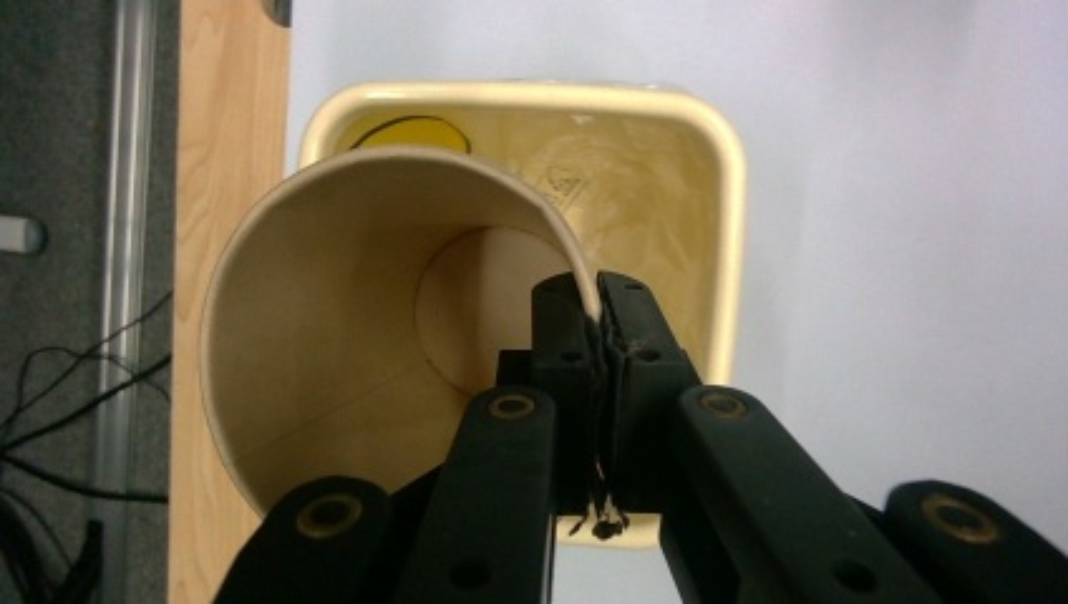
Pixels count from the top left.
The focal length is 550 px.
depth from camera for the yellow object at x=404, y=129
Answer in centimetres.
21.8 cm.

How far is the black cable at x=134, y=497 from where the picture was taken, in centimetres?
114.1 cm.

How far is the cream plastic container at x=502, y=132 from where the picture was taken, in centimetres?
22.3 cm.

